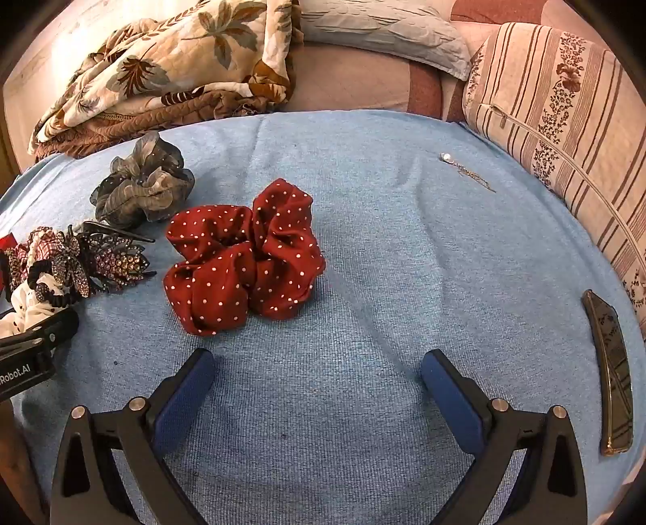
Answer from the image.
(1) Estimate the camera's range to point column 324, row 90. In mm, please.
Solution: That's 385mm.
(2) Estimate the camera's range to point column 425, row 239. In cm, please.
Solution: It's 16.6cm away.
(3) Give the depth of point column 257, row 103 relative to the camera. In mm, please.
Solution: Point column 257, row 103 sits about 364mm away.
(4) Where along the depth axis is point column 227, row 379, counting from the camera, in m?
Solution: That's 0.101m.
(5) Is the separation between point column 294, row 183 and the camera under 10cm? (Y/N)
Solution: N
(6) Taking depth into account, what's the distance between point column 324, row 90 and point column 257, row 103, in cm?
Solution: About 13.3cm apart.
